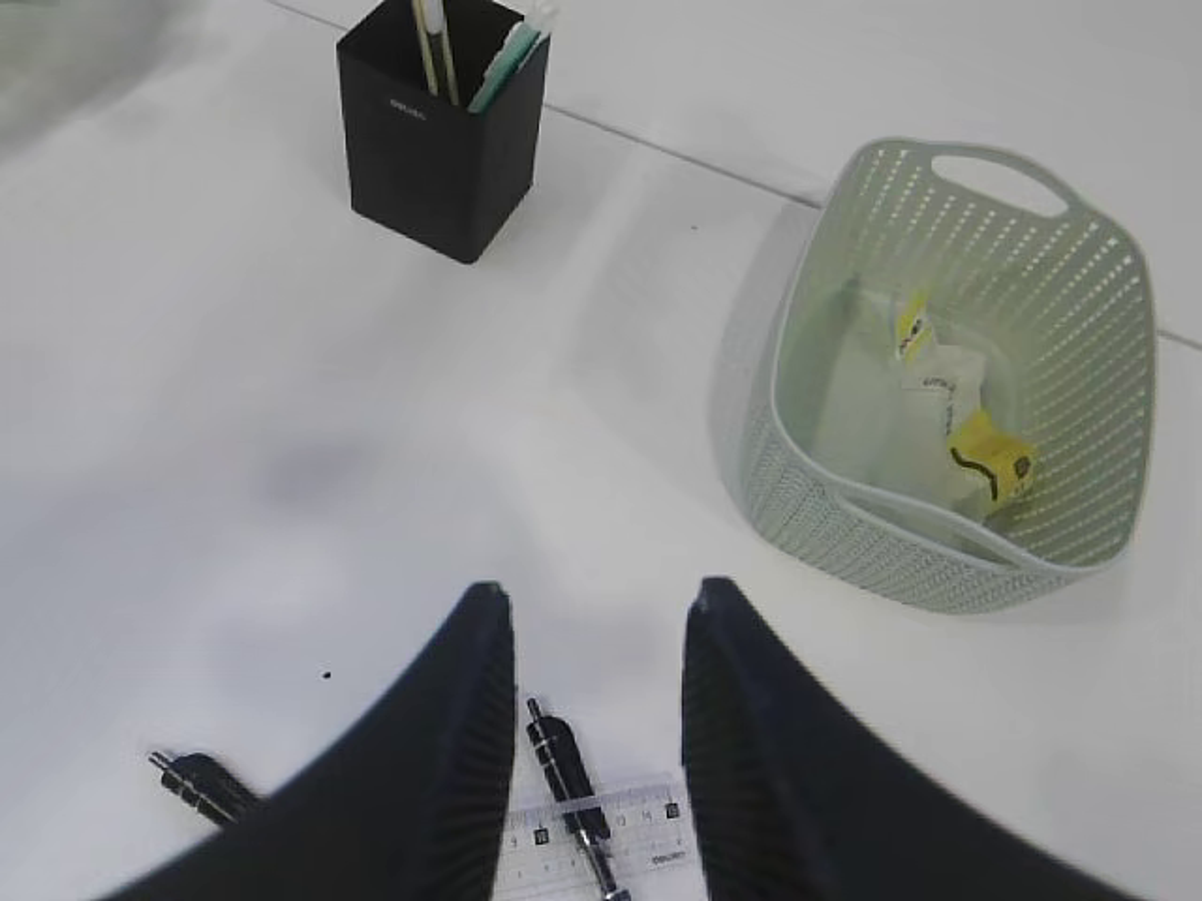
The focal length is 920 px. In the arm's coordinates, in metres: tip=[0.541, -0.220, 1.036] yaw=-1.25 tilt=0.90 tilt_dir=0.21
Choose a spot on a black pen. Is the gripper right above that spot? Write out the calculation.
Black pen: at (566, 761)
Spot straight below the gripper: (489, 786)
Gap right in the image: about 0.028 m
Gap up in the image: about 0.009 m
Image right, in the arm's axes = (cos(yaw), sin(yaw)) = (cos(-1.25), sin(-1.25)) = (0.315, -0.949)
Image up, in the arm's axes = (-sin(yaw), cos(yaw)) = (0.949, 0.315)
Move = gap right * image right + gap up * image up = 0.028 * (0.315, -0.949) + 0.009 * (0.949, 0.315) = (0.017, -0.024) m
New position = tip + move = (0.541, -0.220) + (0.017, -0.024) = (0.558, -0.244) m
Distance to move = sqrt(0.017^2 + (-0.024)^2) = 0.029 m
Lined up (within 0.02 m)? 0.029 >= 0.02, so no
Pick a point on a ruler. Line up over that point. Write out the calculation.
Ruler: at (592, 826)
Spot straight below the gripper: (489, 786)
Gap right in the image: about 0.037 m
Gap up in the image: about -0.015 m
Image right, in the arm's axes = (cos(yaw), sin(yaw)) = (cos(-1.25), sin(-1.25)) = (0.315, -0.949)
Image up, in the arm's axes = (-sin(yaw), cos(yaw)) = (0.949, 0.315)
Move = gap right * image right + gap up * image up = 0.037 * (0.315, -0.949) + (-0.015) * (0.949, 0.315) = (-0.003, -0.040) m
New position = tip + move = (0.541, -0.220) + (-0.003, -0.040) = (0.538, -0.260) m
Distance to move = sqrt((-0.003)^2 + (-0.040)^2) = 0.040 m
Lined up already (within 0.02 m)? 0.040 >= 0.02, so no
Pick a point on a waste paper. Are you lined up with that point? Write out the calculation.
Waste paper: at (949, 402)
Spot straight below the gripper: (489, 786)
Gap right in the image: about 0.225 m
Gap up in the image: about 0.180 m
Image right, in the arm's axes = (cos(yaw), sin(yaw)) = (cos(-1.25), sin(-1.25)) = (0.315, -0.949)
Image up, in the arm's axes = (-sin(yaw), cos(yaw)) = (0.949, 0.315)
Move = gap right * image right + gap up * image up = 0.225 * (0.315, -0.949) + 0.180 * (0.949, 0.315) = (0.242, -0.157) m
New position = tip + move = (0.541, -0.220) + (0.242, -0.157) = (0.783, -0.377) m
Distance to move = sqrt(0.242^2 + (-0.157)^2) = 0.288 m
Lined up (within 0.02 m)? 0.288 >= 0.02, so no
